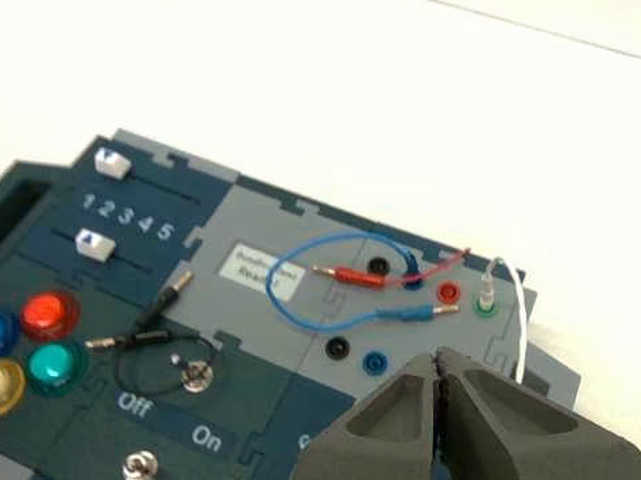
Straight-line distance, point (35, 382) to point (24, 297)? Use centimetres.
About 6.0 centimetres apart.

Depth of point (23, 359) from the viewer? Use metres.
About 0.345 metres from the camera.

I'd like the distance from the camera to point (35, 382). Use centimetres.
Point (35, 382) sits about 33.2 centimetres away.

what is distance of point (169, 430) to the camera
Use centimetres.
It's about 31.2 centimetres away.

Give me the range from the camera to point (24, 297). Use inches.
Looks like 14.4 inches.

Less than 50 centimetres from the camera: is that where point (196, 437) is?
Yep

